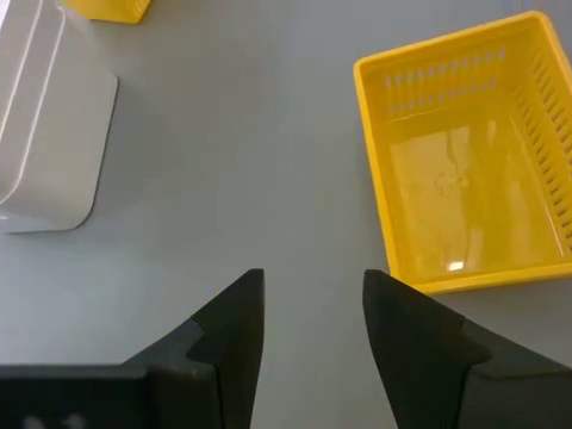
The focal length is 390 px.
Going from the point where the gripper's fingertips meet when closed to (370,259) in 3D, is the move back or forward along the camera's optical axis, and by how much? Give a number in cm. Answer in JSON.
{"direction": "forward", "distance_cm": 16.1}

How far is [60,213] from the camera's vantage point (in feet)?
1.099

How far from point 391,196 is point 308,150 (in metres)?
0.078

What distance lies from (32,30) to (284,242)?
26.0cm

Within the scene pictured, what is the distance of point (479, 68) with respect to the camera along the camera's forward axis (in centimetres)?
24.7

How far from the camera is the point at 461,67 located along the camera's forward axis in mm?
246

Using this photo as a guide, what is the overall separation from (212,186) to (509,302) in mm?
233

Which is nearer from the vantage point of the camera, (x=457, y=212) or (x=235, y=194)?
(x=457, y=212)

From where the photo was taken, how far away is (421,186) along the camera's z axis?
273 millimetres

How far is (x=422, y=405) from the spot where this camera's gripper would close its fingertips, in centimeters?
4.4

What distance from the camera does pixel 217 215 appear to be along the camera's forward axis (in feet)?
1.043

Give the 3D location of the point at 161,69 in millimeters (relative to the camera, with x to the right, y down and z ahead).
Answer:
(-126, -147, 390)

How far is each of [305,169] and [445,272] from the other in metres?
0.127

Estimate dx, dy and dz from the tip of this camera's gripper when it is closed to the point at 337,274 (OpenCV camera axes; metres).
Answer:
(0.028, 0.023, 0.165)

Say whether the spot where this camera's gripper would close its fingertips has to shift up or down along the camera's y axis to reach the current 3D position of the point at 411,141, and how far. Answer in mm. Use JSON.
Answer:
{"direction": "up", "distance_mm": 74}

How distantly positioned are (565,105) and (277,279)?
205 millimetres

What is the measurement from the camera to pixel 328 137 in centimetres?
31.0

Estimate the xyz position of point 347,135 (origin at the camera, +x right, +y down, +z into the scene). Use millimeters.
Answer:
(48, -62, 305)

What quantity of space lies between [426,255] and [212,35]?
0.293 m

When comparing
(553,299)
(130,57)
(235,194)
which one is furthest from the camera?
(130,57)

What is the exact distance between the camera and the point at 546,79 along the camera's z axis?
22.2cm

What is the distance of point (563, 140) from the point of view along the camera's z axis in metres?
0.218

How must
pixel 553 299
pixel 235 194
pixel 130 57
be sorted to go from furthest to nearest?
pixel 130 57 > pixel 235 194 > pixel 553 299

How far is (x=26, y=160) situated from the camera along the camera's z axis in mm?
294

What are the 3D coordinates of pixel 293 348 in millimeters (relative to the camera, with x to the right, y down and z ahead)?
(5, 93, 267)

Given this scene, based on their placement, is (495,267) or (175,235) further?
(175,235)

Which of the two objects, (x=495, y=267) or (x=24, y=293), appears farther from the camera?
(x=24, y=293)
